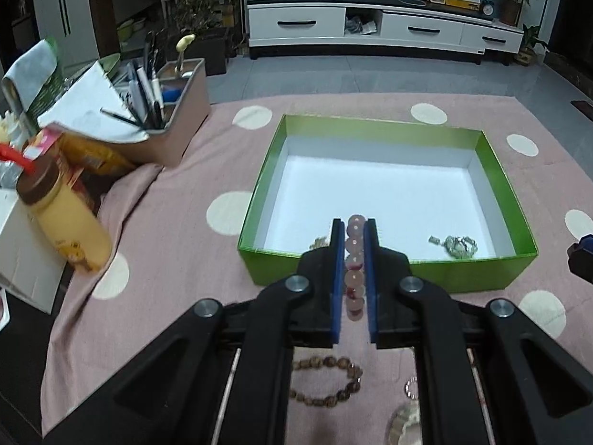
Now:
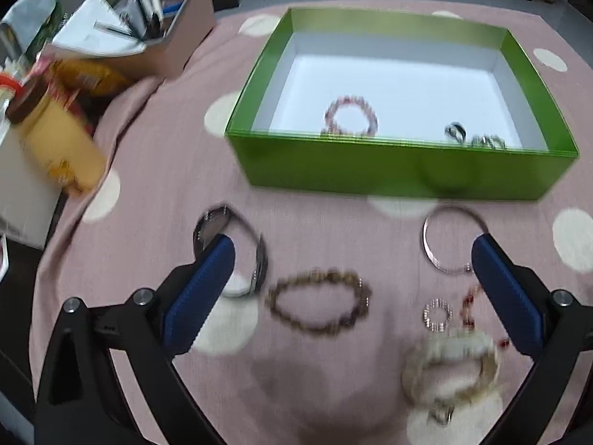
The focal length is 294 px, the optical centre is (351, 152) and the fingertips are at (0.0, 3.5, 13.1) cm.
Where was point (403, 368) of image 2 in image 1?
[390, 428]
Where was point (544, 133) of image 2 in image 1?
[510, 234]
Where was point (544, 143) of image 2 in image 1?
[510, 242]
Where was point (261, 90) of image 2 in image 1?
[263, 199]
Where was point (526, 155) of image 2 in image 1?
[492, 260]
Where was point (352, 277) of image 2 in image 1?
[345, 362]
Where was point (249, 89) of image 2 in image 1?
[255, 204]
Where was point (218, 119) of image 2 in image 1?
[220, 216]
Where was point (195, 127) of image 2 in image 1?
[199, 222]
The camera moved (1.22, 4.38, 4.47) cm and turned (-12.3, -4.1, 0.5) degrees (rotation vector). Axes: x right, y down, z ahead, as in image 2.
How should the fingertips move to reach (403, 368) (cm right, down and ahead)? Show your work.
In image 1: (390, 428)
Lens distortion: too large to triangulate
Depth by eye ≈ 15.9 cm
Right of the camera ≈ 3.6 cm
Down from the camera ≈ 14.9 cm
From the fingertips = (right, down, depth) - fingertips = (3.6, 14.9, 15.9) - (0.0, 3.5, 13.1) = (3.6, 11.4, 2.8) cm
Between the fingers? no
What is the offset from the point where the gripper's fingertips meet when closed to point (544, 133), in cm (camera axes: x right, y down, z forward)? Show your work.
In image 1: (510, 234)
Lens distortion: too large to triangulate
Depth by eye ≈ 23.9 cm
Right of the camera ≈ 18.5 cm
Down from the camera ≈ -1.7 cm
From the fingertips = (right, down, depth) - fingertips = (18.5, -1.7, 23.9) - (0.0, 3.5, 13.1) = (18.5, -5.2, 10.8) cm
Between the fingers? no
